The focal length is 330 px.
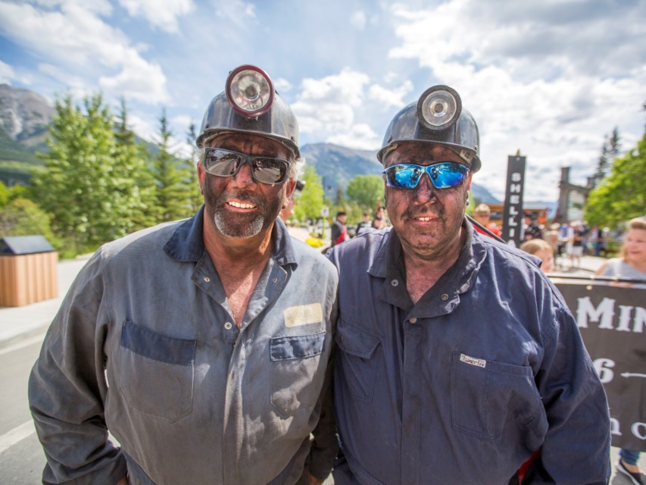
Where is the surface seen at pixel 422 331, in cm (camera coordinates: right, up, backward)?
(49, -44, -160)

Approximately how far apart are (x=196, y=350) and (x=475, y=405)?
1292mm

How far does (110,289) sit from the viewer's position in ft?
5.19

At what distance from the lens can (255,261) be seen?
6.03 feet

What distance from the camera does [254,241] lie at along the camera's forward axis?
1780mm

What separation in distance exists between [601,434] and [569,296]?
2116 millimetres

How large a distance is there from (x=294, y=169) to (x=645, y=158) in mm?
28930

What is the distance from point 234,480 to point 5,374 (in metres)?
5.27

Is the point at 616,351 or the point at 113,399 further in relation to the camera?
the point at 616,351

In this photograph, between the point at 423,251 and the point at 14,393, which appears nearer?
the point at 423,251

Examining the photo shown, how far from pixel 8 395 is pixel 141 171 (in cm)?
2216

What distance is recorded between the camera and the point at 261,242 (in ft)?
6.00

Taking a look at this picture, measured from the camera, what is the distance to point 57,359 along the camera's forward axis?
1638mm

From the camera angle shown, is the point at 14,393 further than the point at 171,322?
Yes

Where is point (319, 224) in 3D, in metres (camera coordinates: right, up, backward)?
(-0.47, 3.19, -58.88)

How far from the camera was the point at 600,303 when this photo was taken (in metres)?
3.09

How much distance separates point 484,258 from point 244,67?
158 centimetres

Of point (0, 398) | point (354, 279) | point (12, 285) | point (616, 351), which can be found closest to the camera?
point (354, 279)

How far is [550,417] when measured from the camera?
1.53 m

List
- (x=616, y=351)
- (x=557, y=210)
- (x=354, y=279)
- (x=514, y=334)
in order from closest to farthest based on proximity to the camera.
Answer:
(x=514, y=334) → (x=354, y=279) → (x=616, y=351) → (x=557, y=210)

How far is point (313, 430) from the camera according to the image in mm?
1971

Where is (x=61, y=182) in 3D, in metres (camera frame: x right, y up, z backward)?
(-13.58, 3.14, -17.57)

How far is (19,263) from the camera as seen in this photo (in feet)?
24.6
